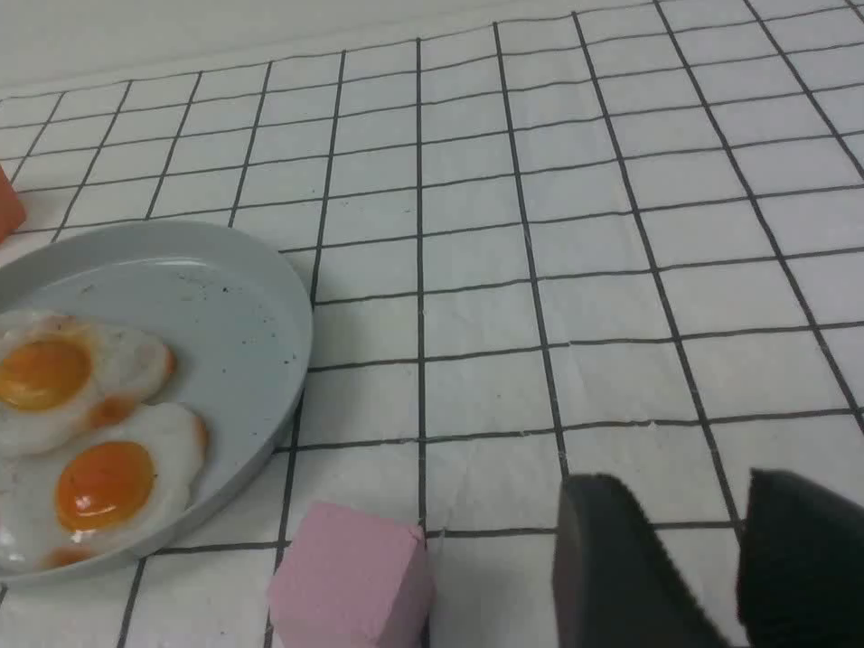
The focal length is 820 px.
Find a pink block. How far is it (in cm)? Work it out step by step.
Position in the image: (350, 590)
Edges: (274, 575), (431, 575)
Size in the image = 431 − 274 = 157 px
Real size ≈ 4.5 cm
Distance = focal length × real size / size in the image = 820 × 4.5 / 157 = 23.5 cm
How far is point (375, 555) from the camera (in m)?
0.222
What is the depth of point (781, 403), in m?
0.276
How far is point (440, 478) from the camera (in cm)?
27.8
